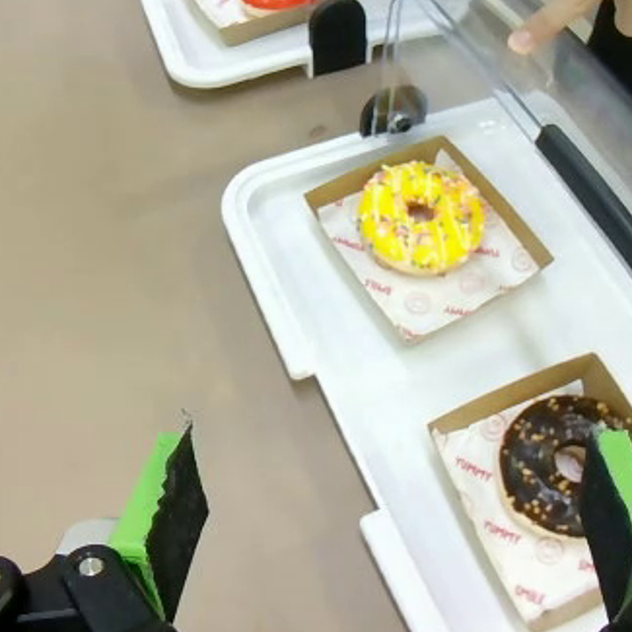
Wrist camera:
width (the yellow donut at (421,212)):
9 cm
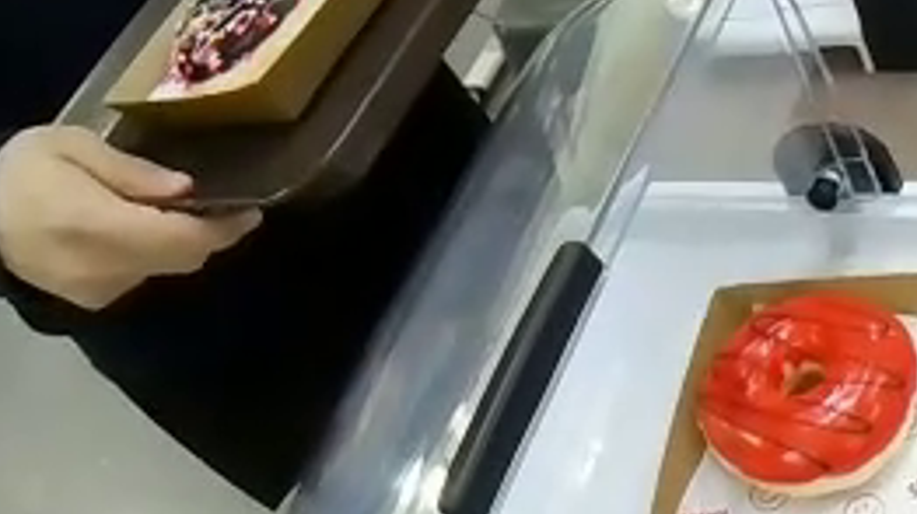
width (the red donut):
9 cm
